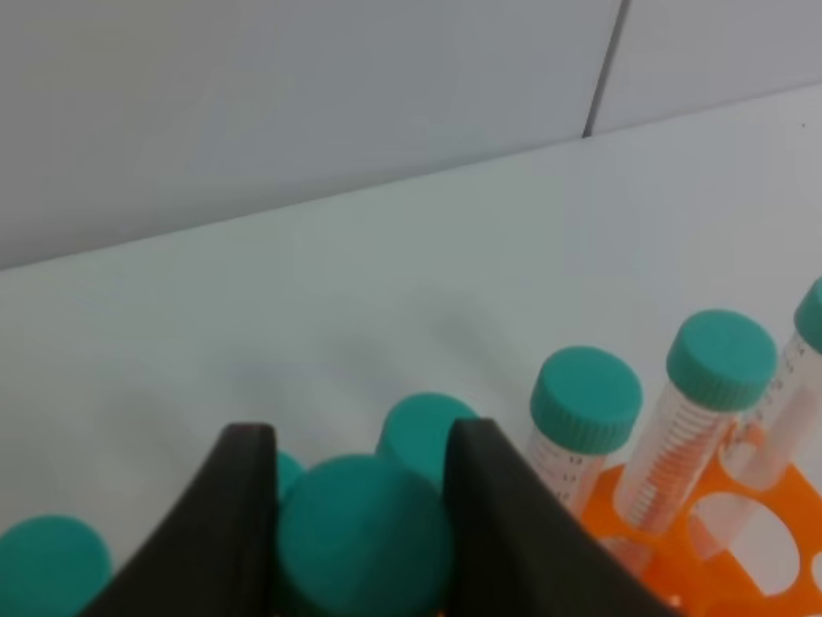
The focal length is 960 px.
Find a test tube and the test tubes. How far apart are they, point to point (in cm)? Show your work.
Test tube: pixel (364, 549), depth ≈ 10.2 cm
Test tubes: pixel (686, 428), depth ≈ 21.1 cm
Gap in the image plane ≈ 7.3 cm
Depth gap = 21.1 − 10.2 = 10.9 cm
Straight-line distance = √(gap in the image plane² + depth gap²) = √(7.3² + 10.9²) = 13.1 cm
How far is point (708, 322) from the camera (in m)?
0.206
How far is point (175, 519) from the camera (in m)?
0.096
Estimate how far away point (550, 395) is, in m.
0.189
